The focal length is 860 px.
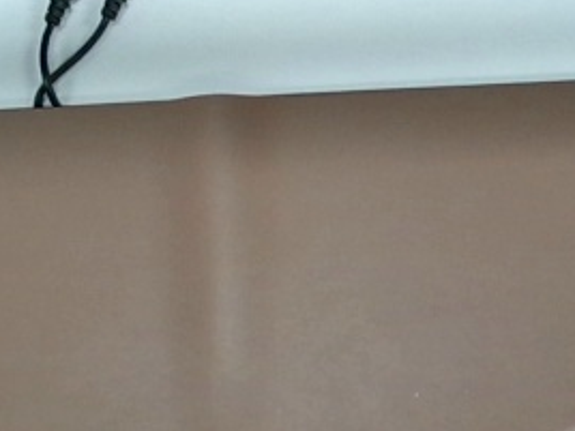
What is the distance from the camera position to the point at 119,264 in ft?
2.034

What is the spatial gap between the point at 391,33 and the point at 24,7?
291mm

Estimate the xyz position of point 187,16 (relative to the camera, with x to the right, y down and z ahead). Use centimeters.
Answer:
(-7.9, -15.7, 68.2)

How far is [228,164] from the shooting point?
2.150 feet

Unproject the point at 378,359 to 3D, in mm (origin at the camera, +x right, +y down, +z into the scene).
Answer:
(64, 101, 595)

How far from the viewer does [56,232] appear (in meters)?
0.630

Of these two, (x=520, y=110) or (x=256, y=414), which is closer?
(x=256, y=414)

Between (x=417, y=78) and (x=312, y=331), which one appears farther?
(x=417, y=78)

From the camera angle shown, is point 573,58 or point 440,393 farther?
point 573,58

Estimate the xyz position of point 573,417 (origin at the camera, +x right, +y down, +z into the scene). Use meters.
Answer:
(0.197, 0.139, 0.581)

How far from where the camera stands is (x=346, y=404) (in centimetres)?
58.4

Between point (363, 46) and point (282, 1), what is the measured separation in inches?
2.91

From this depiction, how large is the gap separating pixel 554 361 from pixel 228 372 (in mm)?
229

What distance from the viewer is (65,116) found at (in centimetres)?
67.5

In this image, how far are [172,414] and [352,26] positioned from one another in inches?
13.15

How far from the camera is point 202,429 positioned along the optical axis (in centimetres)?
57.8

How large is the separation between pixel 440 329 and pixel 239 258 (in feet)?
0.505

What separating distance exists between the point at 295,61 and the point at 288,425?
28.8 cm

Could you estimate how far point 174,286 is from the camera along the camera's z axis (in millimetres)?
614

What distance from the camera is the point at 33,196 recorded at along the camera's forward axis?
0.643m

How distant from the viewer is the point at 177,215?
63.8 centimetres
